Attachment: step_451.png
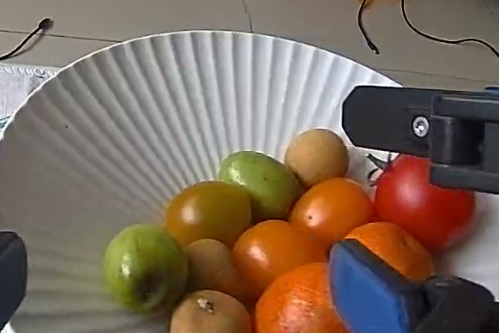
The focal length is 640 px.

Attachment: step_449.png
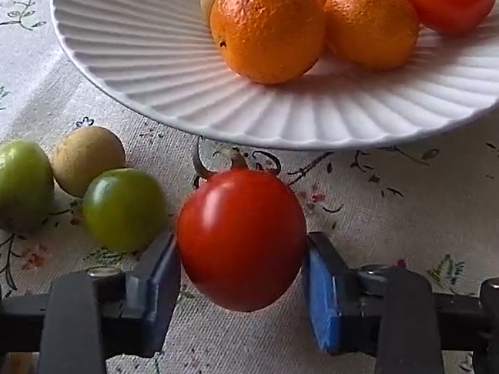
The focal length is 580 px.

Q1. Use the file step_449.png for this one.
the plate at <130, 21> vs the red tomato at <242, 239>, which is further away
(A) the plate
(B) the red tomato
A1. (A)

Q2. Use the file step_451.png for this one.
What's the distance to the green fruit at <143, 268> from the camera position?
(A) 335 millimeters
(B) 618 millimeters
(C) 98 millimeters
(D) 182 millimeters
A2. (D)

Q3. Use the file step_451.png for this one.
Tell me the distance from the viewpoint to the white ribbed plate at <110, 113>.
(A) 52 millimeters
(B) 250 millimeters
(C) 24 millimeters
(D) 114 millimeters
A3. (B)

